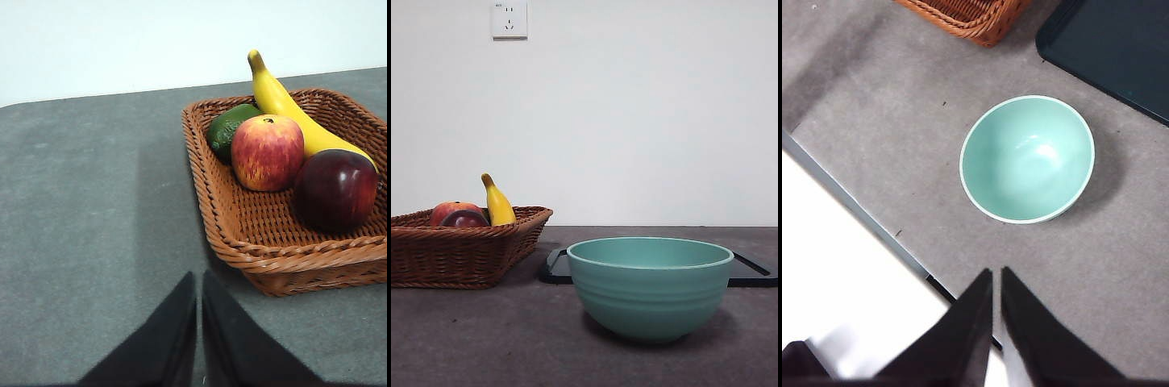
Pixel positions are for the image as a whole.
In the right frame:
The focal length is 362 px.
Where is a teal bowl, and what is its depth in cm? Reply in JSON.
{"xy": [1028, 158], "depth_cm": 37.0}
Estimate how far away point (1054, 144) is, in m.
0.357
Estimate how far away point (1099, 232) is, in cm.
33.4
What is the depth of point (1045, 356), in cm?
7.2
